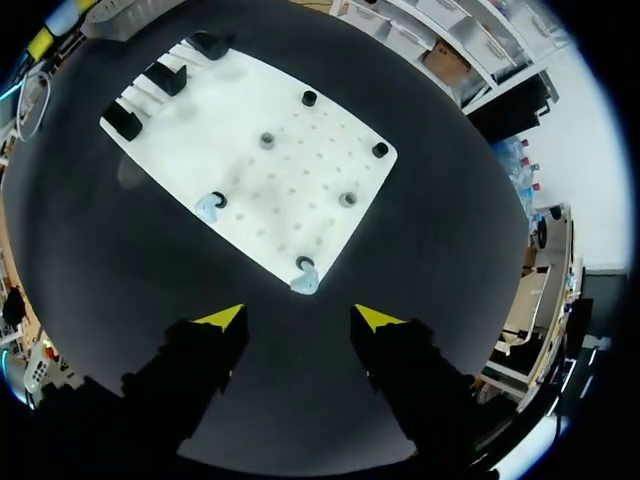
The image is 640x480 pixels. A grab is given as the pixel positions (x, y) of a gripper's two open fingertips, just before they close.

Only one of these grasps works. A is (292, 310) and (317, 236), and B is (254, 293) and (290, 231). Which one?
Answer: A

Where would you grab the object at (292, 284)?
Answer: [[281, 258], [322, 286]]

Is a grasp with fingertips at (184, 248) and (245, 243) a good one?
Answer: No

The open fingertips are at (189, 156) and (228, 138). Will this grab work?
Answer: No

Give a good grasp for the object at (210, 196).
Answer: [[191, 214], [236, 209]]

